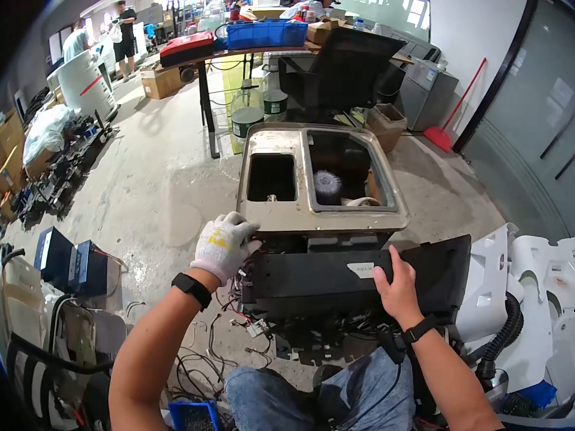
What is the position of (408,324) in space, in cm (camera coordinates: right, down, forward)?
(20.1, 18.4, 30.1)

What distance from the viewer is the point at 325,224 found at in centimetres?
43.7

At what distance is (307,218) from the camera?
17.39 inches

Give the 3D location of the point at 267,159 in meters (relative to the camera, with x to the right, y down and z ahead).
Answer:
(-0.165, -0.449, 1.748)

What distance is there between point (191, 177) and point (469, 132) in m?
2.484

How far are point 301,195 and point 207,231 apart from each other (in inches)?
8.68

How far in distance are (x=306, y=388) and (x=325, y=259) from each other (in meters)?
0.683

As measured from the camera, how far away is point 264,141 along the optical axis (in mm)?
574

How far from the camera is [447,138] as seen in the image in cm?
170.9

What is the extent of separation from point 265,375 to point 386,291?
339mm

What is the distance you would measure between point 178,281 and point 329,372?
0.754 metres

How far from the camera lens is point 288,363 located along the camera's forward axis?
756mm

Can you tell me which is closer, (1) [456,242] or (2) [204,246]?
(2) [204,246]

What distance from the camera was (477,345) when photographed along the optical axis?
447mm

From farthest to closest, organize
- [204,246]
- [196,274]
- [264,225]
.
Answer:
[264,225] → [204,246] → [196,274]

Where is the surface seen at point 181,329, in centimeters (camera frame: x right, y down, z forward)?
(-15.3, 15.4, 25.5)

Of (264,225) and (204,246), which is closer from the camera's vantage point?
(204,246)

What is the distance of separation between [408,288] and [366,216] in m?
0.182

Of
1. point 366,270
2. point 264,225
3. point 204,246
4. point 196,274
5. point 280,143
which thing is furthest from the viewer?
point 280,143

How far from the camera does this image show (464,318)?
51.1cm

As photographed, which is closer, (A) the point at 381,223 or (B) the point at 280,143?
(A) the point at 381,223

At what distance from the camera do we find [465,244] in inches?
26.64

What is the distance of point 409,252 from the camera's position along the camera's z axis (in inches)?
37.56
